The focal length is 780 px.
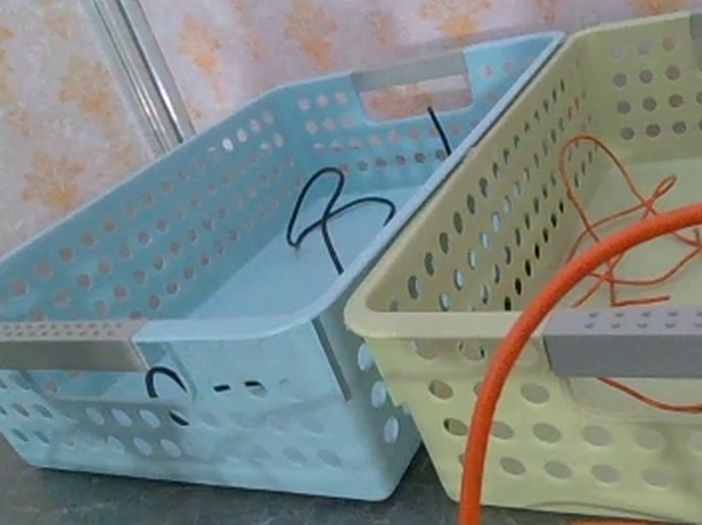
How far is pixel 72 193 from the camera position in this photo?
2.459ft

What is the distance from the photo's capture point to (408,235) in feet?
0.836

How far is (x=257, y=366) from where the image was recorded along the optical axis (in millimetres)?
240

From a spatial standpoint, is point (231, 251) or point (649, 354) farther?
point (231, 251)

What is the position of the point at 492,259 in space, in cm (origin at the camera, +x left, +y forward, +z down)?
(-5.6, 30.5, -0.1)

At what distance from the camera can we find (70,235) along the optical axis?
40.0 centimetres

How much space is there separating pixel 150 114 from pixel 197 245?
0.355 meters

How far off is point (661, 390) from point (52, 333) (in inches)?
8.22

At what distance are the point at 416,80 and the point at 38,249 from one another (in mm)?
232

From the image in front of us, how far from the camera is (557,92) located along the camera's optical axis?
38.6cm

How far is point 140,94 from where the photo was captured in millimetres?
770

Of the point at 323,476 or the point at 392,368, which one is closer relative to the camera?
the point at 392,368

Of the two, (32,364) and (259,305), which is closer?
(32,364)

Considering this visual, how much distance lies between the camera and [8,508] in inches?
13.73

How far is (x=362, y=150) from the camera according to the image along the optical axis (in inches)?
20.51

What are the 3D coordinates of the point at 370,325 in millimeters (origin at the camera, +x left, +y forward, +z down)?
(-6, 213, 17)

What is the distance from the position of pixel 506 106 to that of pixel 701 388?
0.148 metres

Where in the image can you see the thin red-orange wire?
[701,209]
